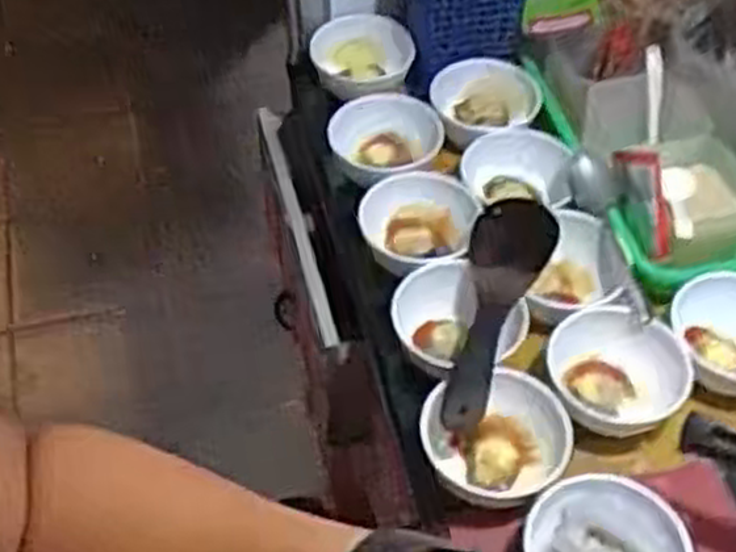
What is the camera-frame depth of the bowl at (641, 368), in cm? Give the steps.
Edges: (546, 370), (694, 371)
Actual size across the line of sight ≈ 10.1 cm
Size in the image = sqrt((694 - 546)^2 + (371 - 370)^2) = 148 px
Focal length ≈ 1010 px
Depth = focal length * actual size / size in the image = 1010 * 10.1 / 148 = 68.9 cm
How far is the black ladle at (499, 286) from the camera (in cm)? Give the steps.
Edges: (538, 201), (443, 424)
Actual size across the line of sight ≈ 16.8 cm
Size in the image = sqrt((538 - 443)^2 + (424 - 201)^2) = 242 px
Depth = focal length * actual size / size in the image = 1010 * 16.8 / 242 = 70.1 cm
